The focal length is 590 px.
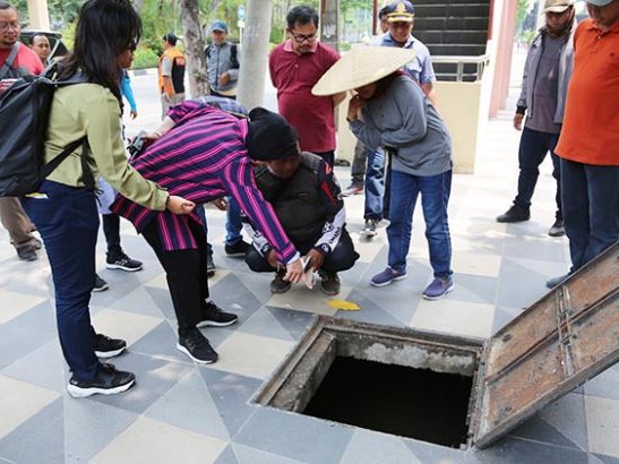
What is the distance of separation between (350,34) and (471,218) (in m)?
56.4

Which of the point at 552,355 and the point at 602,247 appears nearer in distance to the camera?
the point at 552,355

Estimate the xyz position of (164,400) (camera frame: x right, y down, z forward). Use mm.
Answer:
(-671, 779, 2724)

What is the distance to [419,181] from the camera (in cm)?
367

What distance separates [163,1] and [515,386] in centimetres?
2836

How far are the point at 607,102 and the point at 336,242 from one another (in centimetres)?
167

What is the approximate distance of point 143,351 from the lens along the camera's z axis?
10.4 ft

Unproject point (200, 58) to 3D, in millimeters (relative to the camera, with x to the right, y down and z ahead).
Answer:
(-1020, -1631, 5530)

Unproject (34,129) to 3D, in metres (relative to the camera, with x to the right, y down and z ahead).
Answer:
(-1.07, -0.40, 2.27)

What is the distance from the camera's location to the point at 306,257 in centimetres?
346

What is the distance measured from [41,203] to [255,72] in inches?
135

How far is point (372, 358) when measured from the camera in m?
3.38

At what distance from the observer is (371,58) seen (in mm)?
3284

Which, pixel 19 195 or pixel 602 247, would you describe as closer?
pixel 19 195

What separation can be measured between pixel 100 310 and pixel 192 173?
4.55ft

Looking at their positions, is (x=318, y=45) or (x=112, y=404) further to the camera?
(x=318, y=45)

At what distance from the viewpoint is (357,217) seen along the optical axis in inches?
214

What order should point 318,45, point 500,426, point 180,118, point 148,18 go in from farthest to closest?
point 148,18 > point 318,45 > point 180,118 > point 500,426

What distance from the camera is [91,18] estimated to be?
7.32ft

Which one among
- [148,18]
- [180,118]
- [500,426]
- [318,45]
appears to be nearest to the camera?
[500,426]

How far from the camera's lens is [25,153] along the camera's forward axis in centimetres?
228

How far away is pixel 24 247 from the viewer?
14.8ft

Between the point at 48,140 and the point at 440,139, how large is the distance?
2188 millimetres
